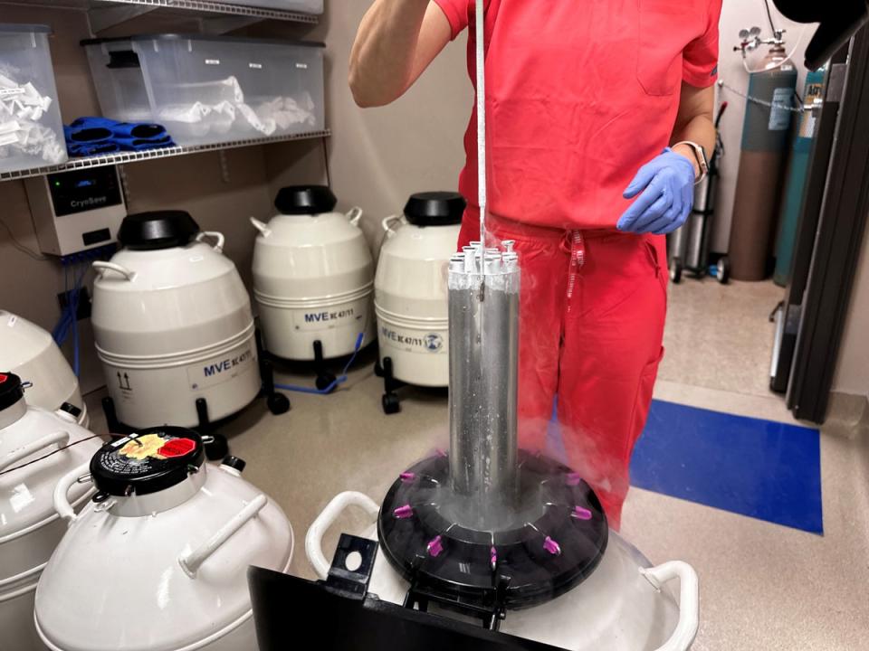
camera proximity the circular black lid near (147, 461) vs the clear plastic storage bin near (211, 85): The circular black lid.
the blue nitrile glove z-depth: 1.24 m.
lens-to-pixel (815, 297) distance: 2.42 m.
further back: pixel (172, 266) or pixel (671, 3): Pixel (172, 266).
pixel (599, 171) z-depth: 1.40 m.
